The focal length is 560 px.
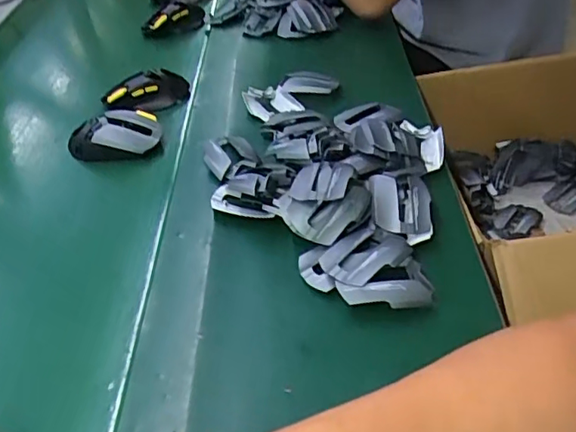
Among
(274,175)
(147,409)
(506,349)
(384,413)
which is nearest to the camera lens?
(384,413)

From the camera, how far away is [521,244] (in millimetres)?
559

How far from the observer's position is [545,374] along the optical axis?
346 millimetres

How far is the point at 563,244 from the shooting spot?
21.88 inches

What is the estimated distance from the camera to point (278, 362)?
447 mm

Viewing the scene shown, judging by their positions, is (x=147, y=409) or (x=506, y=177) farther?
(x=506, y=177)

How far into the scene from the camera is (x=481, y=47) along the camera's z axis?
3.268ft

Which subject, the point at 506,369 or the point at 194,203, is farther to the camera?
the point at 194,203

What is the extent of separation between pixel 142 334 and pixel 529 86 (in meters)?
0.70

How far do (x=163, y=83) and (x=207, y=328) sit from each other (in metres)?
0.40

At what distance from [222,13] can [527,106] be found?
0.52 metres

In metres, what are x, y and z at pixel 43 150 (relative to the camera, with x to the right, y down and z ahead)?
(-0.310, -0.083, 0.713)

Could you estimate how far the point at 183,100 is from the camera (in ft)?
2.56

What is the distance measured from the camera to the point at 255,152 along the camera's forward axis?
0.63 metres

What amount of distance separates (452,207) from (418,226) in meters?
0.07

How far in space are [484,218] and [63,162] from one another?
579mm

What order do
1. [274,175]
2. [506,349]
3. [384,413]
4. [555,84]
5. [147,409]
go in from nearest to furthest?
[384,413] < [506,349] < [147,409] < [274,175] < [555,84]

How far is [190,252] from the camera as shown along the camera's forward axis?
53.8cm

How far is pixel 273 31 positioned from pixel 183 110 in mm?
217

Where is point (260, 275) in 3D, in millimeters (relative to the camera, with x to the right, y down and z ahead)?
(-25, 54, 514)

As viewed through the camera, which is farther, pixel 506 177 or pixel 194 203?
pixel 506 177

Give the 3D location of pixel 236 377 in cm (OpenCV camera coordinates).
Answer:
(-4.0, 12.6, 43.9)

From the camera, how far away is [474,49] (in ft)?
3.25
